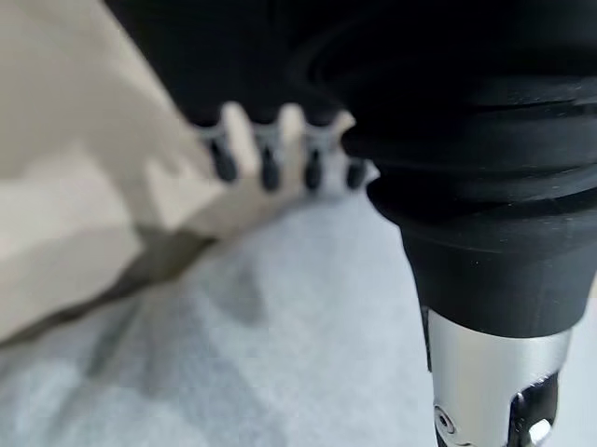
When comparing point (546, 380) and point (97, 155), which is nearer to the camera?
point (546, 380)

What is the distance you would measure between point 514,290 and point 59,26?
25.2 cm

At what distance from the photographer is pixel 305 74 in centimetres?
6.8

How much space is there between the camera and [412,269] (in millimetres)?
79

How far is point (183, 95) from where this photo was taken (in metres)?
0.093

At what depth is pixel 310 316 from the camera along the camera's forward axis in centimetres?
16.9

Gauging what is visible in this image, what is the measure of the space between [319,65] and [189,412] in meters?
0.150

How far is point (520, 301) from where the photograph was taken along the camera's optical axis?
63mm

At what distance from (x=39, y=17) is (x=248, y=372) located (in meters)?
0.227

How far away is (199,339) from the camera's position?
15.6 centimetres

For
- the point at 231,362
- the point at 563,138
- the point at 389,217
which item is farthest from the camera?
the point at 231,362

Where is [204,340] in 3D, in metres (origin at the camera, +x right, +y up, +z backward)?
(-0.053, -0.053, -0.155)

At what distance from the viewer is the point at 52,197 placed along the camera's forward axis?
17.9 centimetres

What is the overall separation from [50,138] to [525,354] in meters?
0.244

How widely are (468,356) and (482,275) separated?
0.025m

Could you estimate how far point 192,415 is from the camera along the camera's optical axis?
0.445 feet

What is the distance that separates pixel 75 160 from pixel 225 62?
16.3cm

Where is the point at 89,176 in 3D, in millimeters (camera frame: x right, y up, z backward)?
(-139, 41, -189)

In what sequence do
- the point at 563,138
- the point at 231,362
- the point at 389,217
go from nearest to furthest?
the point at 563,138 < the point at 389,217 < the point at 231,362

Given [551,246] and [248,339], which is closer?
[551,246]

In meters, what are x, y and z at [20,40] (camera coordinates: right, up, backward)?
(-0.156, 0.110, -0.157)

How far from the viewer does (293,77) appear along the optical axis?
0.231ft
